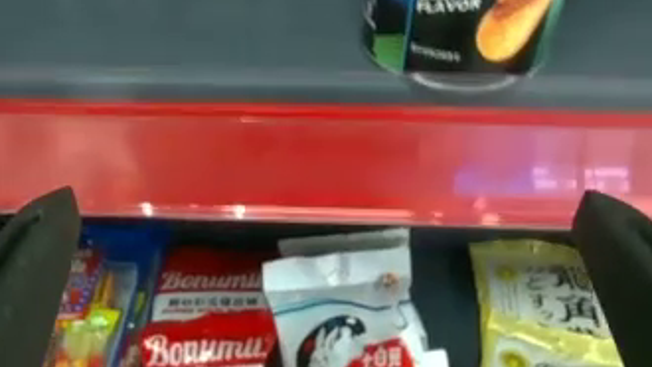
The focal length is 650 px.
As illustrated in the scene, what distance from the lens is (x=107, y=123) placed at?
28.3 cm

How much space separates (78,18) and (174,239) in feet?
1.416

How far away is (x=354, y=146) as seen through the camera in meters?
0.292

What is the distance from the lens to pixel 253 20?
1.011ft

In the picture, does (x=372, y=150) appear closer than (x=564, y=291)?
Yes

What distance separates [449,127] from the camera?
11.53 inches

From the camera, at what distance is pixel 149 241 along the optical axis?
681mm

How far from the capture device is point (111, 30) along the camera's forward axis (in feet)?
0.979

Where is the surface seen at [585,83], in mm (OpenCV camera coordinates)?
(112, -43, 294)

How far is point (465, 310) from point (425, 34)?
0.444 metres

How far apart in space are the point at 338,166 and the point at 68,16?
0.481 ft

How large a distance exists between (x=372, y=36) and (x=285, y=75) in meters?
0.042

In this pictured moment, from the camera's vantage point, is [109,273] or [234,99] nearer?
[234,99]

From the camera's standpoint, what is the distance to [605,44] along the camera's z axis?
30.9 centimetres

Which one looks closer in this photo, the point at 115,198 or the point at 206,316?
the point at 115,198

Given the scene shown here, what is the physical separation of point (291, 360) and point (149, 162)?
0.334 meters

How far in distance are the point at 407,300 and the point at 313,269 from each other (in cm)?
9.5

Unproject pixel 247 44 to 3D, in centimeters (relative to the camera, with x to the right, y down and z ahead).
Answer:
(-3.6, -6.2, 29.6)

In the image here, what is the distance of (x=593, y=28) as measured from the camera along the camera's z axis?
31.6 centimetres

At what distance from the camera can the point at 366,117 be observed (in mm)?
290

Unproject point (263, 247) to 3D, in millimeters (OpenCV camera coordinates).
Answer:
(-69, 71, 701)
